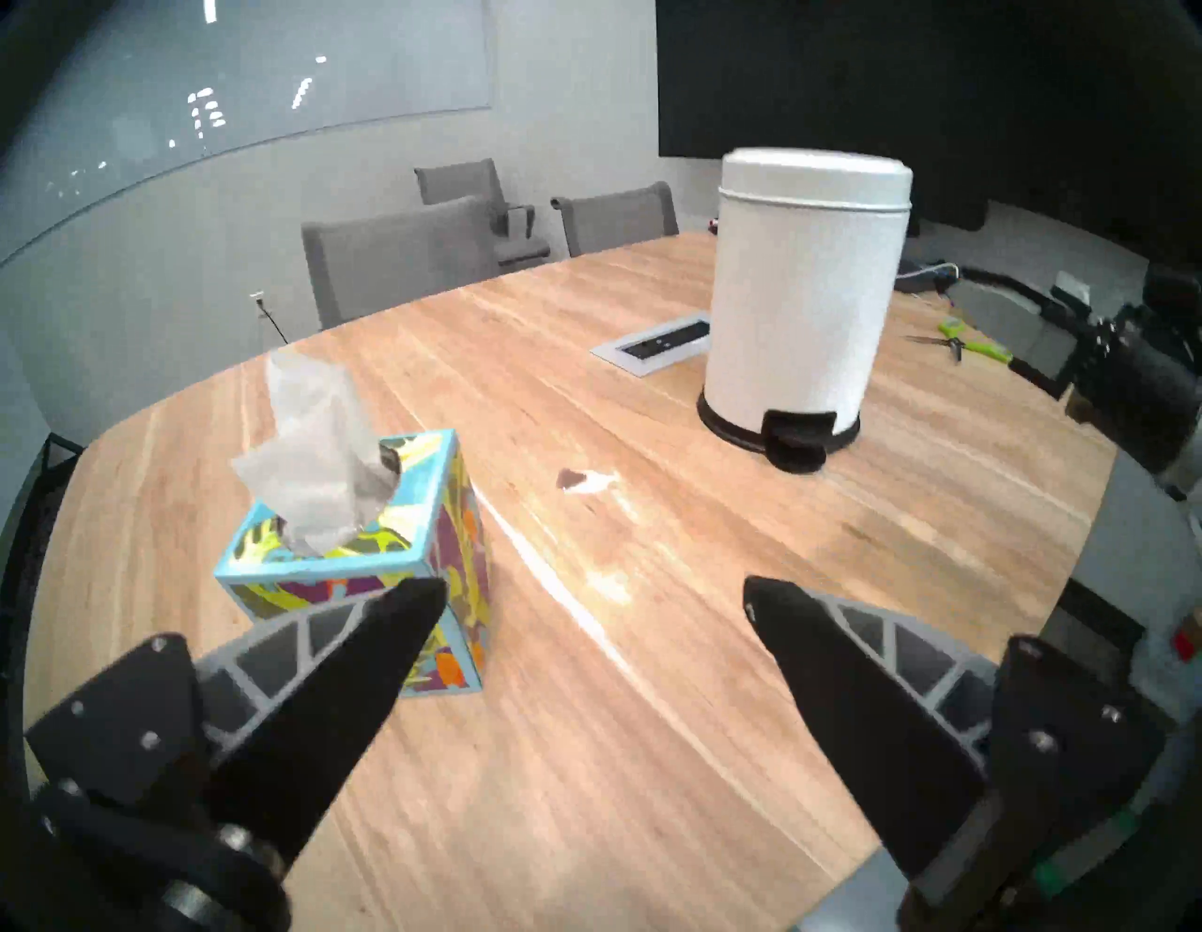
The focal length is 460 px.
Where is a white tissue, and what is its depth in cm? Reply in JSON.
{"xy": [323, 477], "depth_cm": 19.7}
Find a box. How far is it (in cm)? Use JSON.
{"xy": [427, 532], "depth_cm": 21.9}
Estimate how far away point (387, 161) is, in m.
2.141
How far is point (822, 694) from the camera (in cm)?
7.9
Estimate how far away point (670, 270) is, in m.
1.017
